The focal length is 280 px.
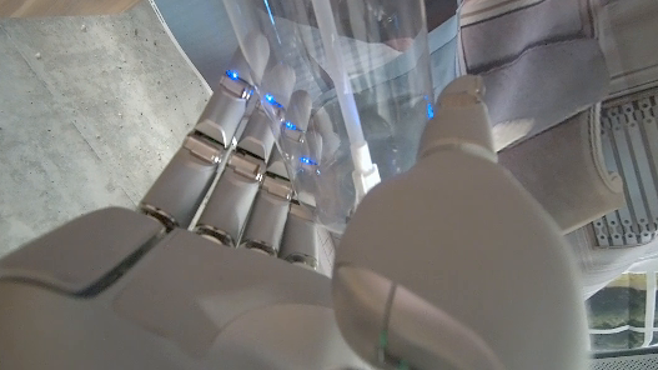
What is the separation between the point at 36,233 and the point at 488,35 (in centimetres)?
55.9

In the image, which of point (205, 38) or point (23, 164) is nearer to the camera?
point (23, 164)

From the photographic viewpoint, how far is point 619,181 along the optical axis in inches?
16.38

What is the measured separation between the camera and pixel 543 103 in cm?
43.3

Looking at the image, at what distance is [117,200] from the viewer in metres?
0.334

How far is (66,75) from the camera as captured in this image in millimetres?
310

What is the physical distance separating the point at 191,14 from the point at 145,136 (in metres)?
0.185

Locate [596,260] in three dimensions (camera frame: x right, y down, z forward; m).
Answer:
(0.385, 0.101, 0.452)

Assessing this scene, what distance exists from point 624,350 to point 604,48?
1.293 metres

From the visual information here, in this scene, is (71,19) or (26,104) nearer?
(26,104)

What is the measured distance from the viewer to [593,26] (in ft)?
1.291

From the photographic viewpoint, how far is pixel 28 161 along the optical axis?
0.251m

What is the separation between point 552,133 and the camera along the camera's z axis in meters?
0.442

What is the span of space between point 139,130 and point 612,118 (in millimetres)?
659

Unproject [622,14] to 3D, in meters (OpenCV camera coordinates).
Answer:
(0.355, -0.193, 0.380)

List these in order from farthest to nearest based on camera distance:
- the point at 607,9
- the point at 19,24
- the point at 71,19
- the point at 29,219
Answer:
the point at 607,9, the point at 71,19, the point at 19,24, the point at 29,219

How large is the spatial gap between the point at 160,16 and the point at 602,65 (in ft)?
1.969

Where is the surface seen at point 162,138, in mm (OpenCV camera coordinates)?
(-283, -74, 440)

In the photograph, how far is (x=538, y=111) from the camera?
1.439 ft

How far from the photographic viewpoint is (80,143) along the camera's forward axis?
1.007ft

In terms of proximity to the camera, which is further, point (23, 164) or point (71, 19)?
point (71, 19)

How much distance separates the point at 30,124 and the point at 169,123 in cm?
20.9

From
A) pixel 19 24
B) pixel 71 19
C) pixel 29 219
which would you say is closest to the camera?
pixel 29 219
